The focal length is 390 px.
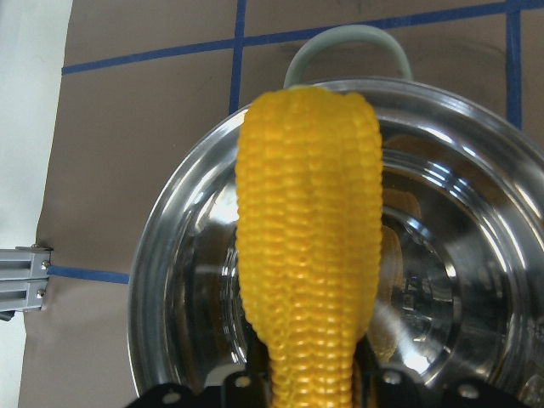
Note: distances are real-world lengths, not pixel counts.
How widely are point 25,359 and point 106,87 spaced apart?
31.6cm

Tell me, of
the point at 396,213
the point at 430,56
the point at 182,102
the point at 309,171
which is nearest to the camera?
the point at 309,171

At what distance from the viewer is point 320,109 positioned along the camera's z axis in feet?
0.407

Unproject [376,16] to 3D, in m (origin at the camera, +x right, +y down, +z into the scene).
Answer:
(0.089, -0.164, 0.343)

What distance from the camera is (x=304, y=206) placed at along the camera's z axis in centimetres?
12.0

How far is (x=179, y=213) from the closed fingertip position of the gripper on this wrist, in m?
0.121

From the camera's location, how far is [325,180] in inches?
4.72

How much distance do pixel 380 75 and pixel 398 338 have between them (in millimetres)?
216

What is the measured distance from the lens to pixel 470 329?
0.255 meters

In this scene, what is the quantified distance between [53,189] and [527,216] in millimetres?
459

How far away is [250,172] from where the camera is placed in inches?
5.03

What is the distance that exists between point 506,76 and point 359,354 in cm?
26.9

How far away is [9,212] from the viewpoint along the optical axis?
0.476 metres

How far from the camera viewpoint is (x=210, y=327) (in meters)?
0.278

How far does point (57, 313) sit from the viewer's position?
16.76 inches

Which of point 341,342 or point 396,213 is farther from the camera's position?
point 396,213

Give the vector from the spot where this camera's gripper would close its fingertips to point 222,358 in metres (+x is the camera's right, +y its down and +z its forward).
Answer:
(-0.050, 0.052, 0.120)

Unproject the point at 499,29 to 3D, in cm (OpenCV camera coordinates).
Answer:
(17.5, -13.6, 30.6)

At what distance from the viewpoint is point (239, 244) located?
132 mm

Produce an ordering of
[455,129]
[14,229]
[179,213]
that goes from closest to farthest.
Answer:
[455,129]
[179,213]
[14,229]

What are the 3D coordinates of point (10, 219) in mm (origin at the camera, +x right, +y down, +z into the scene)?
(-320, 20, 473)

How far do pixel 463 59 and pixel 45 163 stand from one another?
453mm

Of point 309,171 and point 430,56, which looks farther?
point 430,56

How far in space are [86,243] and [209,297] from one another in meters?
0.215

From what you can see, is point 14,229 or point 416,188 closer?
point 416,188

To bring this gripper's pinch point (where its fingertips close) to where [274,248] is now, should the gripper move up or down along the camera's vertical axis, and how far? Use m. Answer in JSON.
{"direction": "up", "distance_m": 0.044}

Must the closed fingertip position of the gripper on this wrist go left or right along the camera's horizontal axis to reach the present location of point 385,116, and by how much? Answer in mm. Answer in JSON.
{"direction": "right", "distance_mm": 47}
